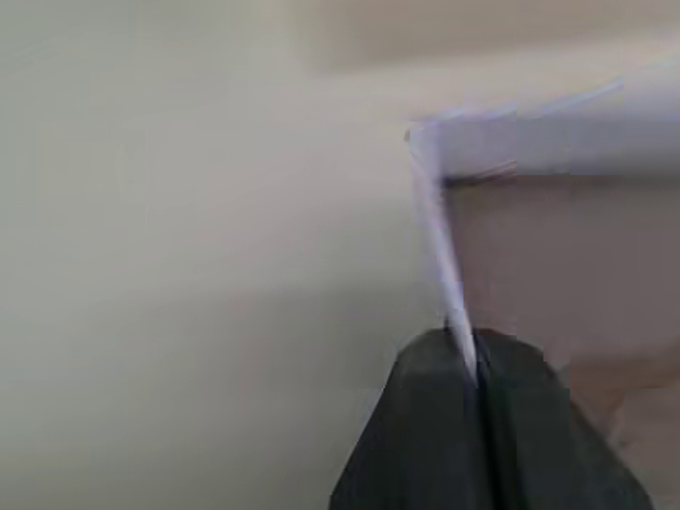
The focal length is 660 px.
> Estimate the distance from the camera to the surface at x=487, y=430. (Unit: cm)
6.8
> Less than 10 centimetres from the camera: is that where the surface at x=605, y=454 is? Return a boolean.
True
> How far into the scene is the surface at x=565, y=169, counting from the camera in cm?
11.7
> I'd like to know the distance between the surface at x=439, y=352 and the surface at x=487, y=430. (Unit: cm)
1.4
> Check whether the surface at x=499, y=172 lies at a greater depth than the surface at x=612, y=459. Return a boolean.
True
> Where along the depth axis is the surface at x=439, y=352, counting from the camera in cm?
8.0
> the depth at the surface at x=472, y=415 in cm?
6.8
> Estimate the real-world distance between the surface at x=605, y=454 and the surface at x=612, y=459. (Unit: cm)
0.1
